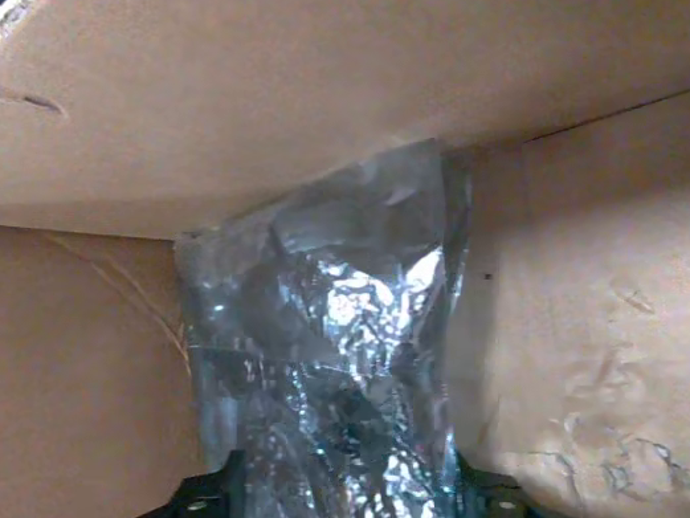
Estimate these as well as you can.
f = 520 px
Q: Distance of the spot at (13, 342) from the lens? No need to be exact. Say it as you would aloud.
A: twenty-one centimetres
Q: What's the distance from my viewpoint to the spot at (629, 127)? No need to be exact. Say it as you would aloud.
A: eighteen centimetres
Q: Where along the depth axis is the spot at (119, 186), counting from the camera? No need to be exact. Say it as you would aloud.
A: eighteen centimetres
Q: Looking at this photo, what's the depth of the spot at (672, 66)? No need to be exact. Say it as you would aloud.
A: fifteen centimetres
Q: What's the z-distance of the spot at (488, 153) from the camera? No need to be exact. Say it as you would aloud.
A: twenty centimetres
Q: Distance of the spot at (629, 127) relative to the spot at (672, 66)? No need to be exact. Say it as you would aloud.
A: three centimetres
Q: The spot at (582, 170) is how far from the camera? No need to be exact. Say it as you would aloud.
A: nineteen centimetres
